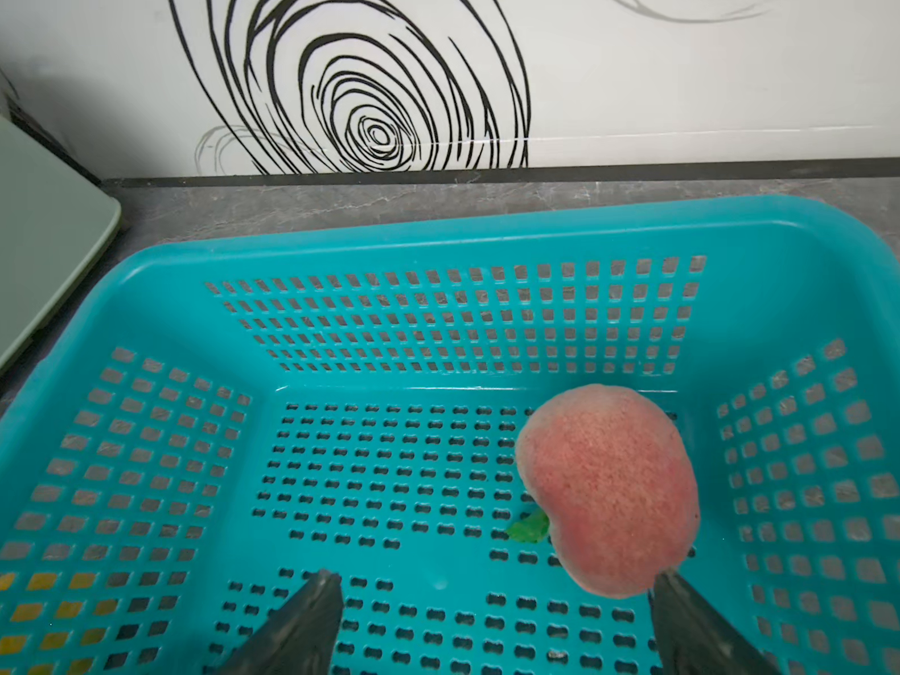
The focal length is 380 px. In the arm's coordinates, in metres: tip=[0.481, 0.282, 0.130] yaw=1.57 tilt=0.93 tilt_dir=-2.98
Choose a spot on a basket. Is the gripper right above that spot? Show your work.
Basket: at (375, 465)
Where the gripper would land: (545, 540)
Gap right in the picture: about -0.102 m
Gap up in the picture: about 0.037 m
Picture right, in the arm's axes = (cos(yaw), sin(yaw)) = (cos(1.57), sin(1.57)) = (0.001, 1.000)
Picture up, in the arm's axes = (-sin(yaw), cos(yaw)) = (-1.000, 0.001)
Move = gap right * picture right + gap up * picture up = -0.102 * (0.001, 1.000) + 0.037 * (-1.000, 0.001) = (-0.037, -0.102) m
Target = tip + move = (0.481, 0.282) + (-0.037, -0.102) = (0.444, 0.180) m
Length of the move = sqrt((-0.037)^2 + (-0.102)^2) = 0.109 m
Lined up (within 0.02 m)? 0.109 >= 0.02, so no
